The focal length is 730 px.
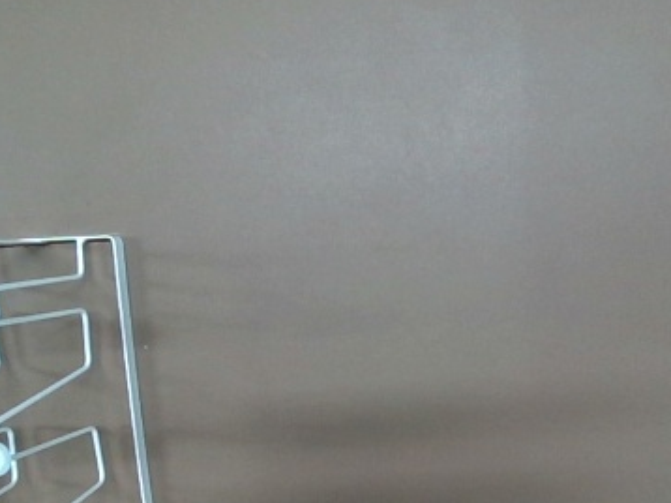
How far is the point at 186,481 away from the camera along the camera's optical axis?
0.545 metres

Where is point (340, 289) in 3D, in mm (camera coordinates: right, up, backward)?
(4, -28, -527)

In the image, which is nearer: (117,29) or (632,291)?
(632,291)

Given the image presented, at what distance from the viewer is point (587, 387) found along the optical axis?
50.7 centimetres

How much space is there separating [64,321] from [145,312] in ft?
0.199

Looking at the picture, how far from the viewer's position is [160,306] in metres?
0.544

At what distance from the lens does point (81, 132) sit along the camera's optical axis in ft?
1.794

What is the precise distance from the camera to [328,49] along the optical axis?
52.3 cm

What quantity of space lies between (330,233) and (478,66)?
155 millimetres

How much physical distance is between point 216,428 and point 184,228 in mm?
149

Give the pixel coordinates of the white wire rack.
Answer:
[45,417]

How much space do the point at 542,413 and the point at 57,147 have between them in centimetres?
39.9

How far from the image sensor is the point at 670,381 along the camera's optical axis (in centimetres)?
49.9

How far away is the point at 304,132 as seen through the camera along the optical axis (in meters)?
0.527

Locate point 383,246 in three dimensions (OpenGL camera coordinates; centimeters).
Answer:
(3.5, 0.3, -52.2)

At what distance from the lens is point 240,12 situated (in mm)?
530
